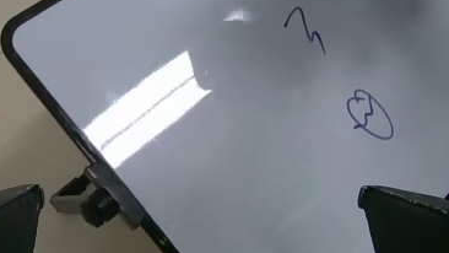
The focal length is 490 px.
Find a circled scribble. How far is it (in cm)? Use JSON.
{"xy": [369, 116], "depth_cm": 24.3}
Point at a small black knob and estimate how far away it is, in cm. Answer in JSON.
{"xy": [93, 205], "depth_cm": 19.6}
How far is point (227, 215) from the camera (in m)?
0.214
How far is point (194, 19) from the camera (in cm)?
22.8
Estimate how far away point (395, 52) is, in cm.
25.5
